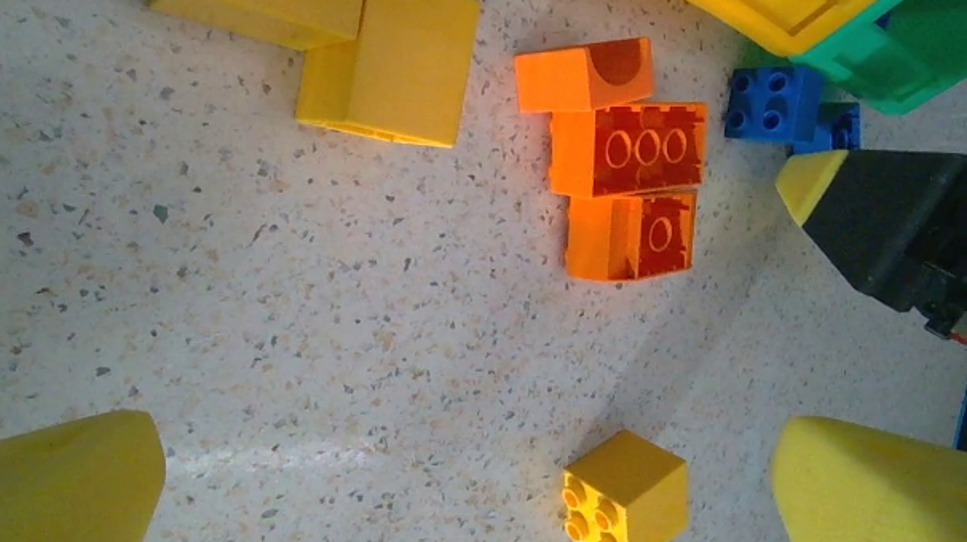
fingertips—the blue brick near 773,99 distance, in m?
Distance is 0.234 m.

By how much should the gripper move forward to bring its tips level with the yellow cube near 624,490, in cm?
9.7 cm more.

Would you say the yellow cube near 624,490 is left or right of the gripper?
Confirmed: right.

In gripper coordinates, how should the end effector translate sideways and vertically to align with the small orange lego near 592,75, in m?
Shift 0.037 m right and 0.026 m up.

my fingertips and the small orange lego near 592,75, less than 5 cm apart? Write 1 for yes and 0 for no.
0

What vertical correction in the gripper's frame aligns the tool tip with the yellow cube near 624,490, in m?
The gripper should go 0.128 m down.

